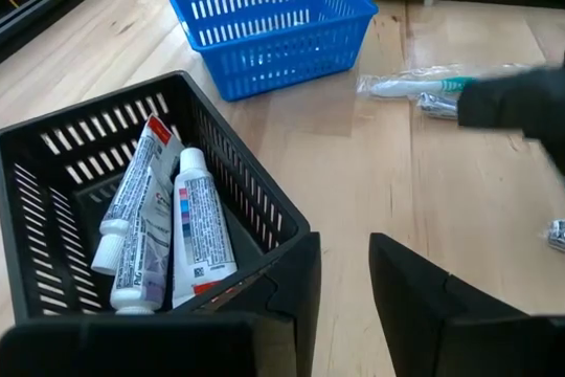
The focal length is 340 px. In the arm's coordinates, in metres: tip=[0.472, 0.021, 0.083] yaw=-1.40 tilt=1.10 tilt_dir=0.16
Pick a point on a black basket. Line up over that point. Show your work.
Black basket: at (41, 178)
Spot straight below the gripper: (333, 341)
Gap right in the image: about -0.170 m
Gap up in the image: about 0.078 m
Image right, in the arm's axes = (cos(yaw), sin(yaw)) = (cos(-1.40), sin(-1.40)) = (0.170, -0.985)
Image up, in the arm's axes = (-sin(yaw), cos(yaw)) = (0.985, 0.170)
Move = gap right * image right + gap up * image up = -0.170 * (0.170, -0.985) + 0.078 * (0.985, 0.170) = (0.048, 0.181) m
New position = tip + move = (0.472, 0.021) + (0.048, 0.181) = (0.520, 0.202) m
Length of the move = sqrt(0.048^2 + 0.181^2) = 0.187 m
Lined up to begin with (within 0.02 m)? 0.187 >= 0.02, so no
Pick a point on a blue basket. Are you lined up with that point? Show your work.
Blue basket: at (276, 47)
Spot straight below the gripper: (333, 341)
Gap right in the image: about -0.041 m
Gap up in the image: about 0.200 m
Image right, in the arm's axes = (cos(yaw), sin(yaw)) = (cos(-1.40), sin(-1.40)) = (0.170, -0.985)
Image up, in the arm's axes = (-sin(yaw), cos(yaw)) = (0.985, 0.170)
Move = gap right * image right + gap up * image up = -0.041 * (0.170, -0.985) + 0.200 * (0.985, 0.170) = (0.190, 0.074) m
New position = tip + move = (0.472, 0.021) + (0.190, 0.074) = (0.662, 0.095) m
Length of the move = sqrt(0.190^2 + 0.074^2) = 0.204 m
Lined up (within 0.02 m)? 0.204 >= 0.02, so no
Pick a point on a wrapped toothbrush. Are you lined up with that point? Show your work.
Wrapped toothbrush: at (423, 85)
Spot straight below the gripper: (333, 341)
Gap right in the image: about 0.083 m
Gap up in the image: about 0.207 m
Image right, in the arm's axes = (cos(yaw), sin(yaw)) = (cos(-1.40), sin(-1.40)) = (0.170, -0.985)
Image up, in the arm's axes = (-sin(yaw), cos(yaw)) = (0.985, 0.170)
Move = gap right * image right + gap up * image up = 0.083 * (0.170, -0.985) + 0.207 * (0.985, 0.170) = (0.218, -0.047) m
New position = tip + move = (0.472, 0.021) + (0.218, -0.047) = (0.690, -0.026) m
Length of the move = sqrt(0.218^2 + (-0.047)^2) = 0.223 m
Lined up (within 0.02 m)? 0.223 >= 0.02, so no
